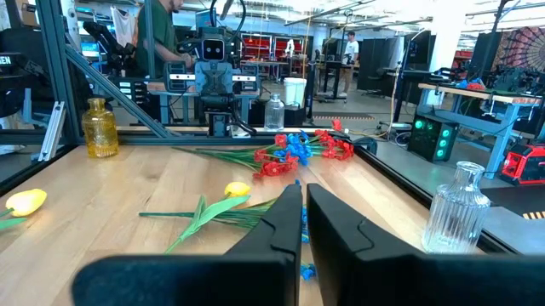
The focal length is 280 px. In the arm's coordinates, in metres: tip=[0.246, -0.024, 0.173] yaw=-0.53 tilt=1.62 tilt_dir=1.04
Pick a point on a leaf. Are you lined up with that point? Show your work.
Leaf: at (18, 220)
Going straight down, the gripper lands: below the picture
Offset right in the picture ~ -0.341 m
Offset up in the picture ~ 0.227 m
Picture right, in the arm's axes = (cos(yaw), sin(yaw)) = (cos(-0.53), sin(-0.53)) = (0.863, -0.506)
Picture up, in the arm's axes = (-sin(yaw), cos(yaw)) = (0.506, 0.863)
Move = offset right * picture right + offset up * picture up = -0.341 * (0.863, -0.506) + 0.227 * (0.506, 0.863) = (-0.179, 0.368) m
Goal = tip + move = (0.246, -0.024) + (-0.179, 0.368) = (0.067, 0.344) m
Length of the move = sqrt((-0.179)**2 + 0.368**2) = 0.409 m
Lined up (within 0.02 m)? 0.409 >= 0.02, so no
